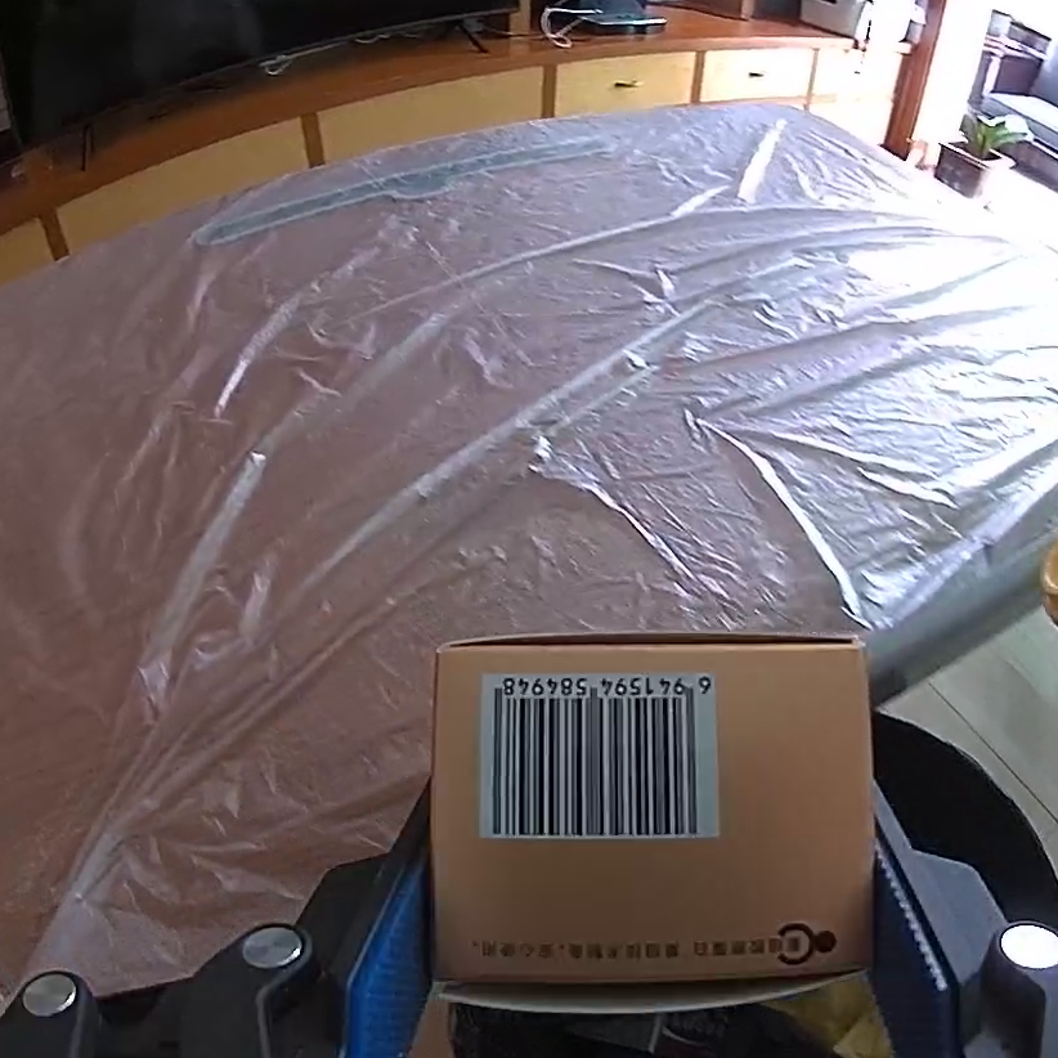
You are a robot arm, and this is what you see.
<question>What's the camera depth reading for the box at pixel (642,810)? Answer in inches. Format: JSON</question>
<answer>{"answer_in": 3.2}</answer>
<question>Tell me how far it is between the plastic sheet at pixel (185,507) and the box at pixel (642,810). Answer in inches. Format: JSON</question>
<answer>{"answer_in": 8.9}</answer>
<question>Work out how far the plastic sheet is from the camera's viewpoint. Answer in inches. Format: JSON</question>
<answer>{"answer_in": 9.3}</answer>
